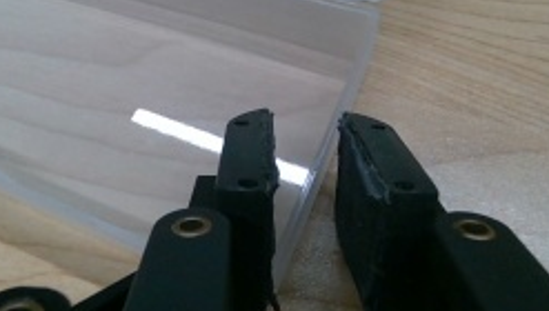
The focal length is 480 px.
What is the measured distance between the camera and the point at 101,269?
0.359 feet

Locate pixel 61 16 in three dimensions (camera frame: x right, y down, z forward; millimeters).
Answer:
(-65, -43, 145)

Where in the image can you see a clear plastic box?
(72, 81)

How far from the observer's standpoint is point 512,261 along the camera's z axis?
6.4cm

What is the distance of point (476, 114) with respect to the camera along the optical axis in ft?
0.396

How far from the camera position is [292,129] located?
4.80 inches

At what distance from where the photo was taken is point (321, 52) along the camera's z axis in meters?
0.133

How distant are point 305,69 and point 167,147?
0.042m

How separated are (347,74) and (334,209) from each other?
0.147 feet

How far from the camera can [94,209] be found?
116mm

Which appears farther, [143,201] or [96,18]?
[96,18]

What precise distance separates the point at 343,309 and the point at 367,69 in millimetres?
62

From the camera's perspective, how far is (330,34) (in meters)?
0.131

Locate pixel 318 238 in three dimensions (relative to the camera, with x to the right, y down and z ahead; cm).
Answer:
(1.0, 1.8, 10.5)

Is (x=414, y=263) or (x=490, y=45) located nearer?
(x=414, y=263)

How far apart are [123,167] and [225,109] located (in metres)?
0.030

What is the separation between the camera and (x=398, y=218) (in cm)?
7.2

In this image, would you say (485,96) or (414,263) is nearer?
(414,263)
